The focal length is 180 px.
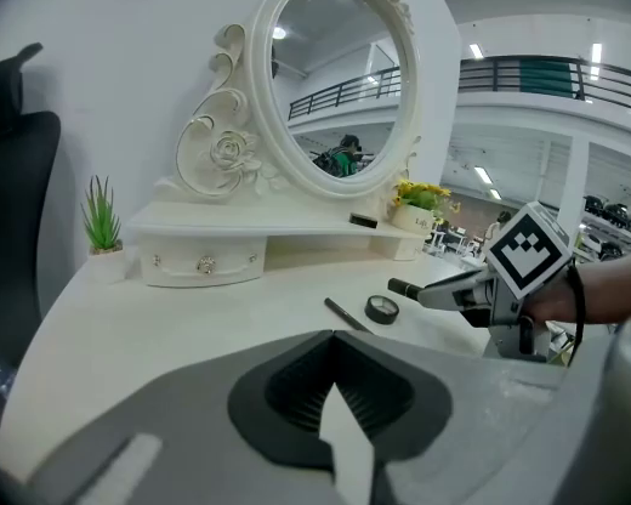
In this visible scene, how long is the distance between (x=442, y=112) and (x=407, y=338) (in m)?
0.88

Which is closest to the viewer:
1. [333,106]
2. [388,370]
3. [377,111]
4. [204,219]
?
[388,370]

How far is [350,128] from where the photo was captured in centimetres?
342.1

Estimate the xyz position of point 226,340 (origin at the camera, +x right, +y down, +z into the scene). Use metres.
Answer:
(-0.090, 0.089, 0.168)

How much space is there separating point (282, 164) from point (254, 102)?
0.405 feet

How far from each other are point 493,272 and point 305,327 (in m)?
0.21

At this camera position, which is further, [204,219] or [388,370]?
[204,219]

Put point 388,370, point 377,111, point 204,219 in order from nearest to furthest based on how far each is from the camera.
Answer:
1. point 388,370
2. point 204,219
3. point 377,111

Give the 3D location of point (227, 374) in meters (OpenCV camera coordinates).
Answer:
(-0.036, 0.049, 0.064)

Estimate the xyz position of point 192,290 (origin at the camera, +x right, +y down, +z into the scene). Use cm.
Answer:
(-16.4, 5.2, 22.1)

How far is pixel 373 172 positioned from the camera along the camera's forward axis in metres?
0.47

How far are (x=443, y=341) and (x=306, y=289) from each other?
0.22m

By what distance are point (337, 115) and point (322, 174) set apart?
4.40 m

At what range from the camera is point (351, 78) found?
321.2cm

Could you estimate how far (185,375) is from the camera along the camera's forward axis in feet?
0.19

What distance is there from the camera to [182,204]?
0.26 meters

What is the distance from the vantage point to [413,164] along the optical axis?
52.9 cm

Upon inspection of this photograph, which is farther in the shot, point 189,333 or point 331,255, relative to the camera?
point 331,255

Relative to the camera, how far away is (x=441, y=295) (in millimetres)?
197

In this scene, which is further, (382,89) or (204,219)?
(382,89)

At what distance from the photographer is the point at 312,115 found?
160.64 inches

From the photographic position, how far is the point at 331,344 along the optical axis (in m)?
0.10

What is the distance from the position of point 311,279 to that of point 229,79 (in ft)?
1.22
